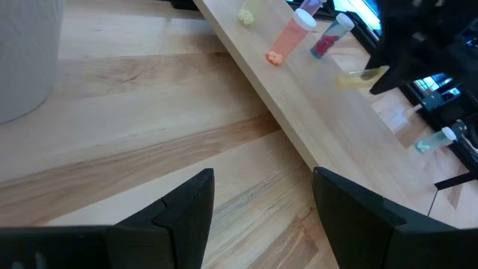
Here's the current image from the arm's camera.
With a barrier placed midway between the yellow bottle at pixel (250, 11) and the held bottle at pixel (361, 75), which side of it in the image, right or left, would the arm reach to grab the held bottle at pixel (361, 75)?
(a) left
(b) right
b
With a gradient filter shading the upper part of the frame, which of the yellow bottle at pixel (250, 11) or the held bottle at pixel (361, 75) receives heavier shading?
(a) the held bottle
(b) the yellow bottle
b
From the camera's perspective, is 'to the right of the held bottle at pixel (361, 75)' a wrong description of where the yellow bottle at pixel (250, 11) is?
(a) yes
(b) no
a
